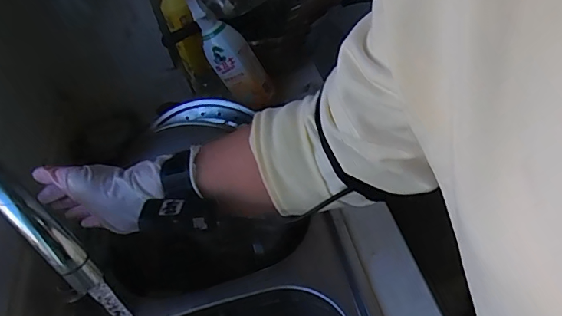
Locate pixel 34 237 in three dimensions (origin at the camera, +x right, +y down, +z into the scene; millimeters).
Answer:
(-173, 56, 326)

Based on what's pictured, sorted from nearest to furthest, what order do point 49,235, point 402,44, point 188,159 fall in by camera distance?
point 402,44 < point 49,235 < point 188,159

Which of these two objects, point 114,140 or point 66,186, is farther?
point 114,140

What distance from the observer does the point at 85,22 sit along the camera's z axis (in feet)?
2.539

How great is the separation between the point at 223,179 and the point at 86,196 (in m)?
0.162

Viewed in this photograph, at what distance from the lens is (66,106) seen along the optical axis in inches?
29.81

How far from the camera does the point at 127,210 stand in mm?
500

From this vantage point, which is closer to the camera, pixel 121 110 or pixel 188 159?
pixel 188 159

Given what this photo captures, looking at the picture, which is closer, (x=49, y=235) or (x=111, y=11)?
(x=49, y=235)

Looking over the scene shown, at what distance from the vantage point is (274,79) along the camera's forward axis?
85.8cm

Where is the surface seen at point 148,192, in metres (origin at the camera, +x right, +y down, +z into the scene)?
(-0.138, 0.036, 0.475)

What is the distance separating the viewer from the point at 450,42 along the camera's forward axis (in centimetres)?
23.5

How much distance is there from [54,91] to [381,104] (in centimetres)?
61.4

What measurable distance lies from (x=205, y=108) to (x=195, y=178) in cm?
31.6

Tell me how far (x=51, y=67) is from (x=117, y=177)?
0.355 m

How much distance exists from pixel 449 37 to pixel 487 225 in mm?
112

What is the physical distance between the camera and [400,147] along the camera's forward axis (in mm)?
343

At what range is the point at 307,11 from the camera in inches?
33.87

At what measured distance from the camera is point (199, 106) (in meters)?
0.759

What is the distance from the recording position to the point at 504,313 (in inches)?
10.53

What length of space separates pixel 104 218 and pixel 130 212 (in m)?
0.040

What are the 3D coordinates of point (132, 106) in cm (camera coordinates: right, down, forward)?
(-27.4, -9.5, 84.2)

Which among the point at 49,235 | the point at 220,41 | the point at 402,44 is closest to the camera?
the point at 402,44
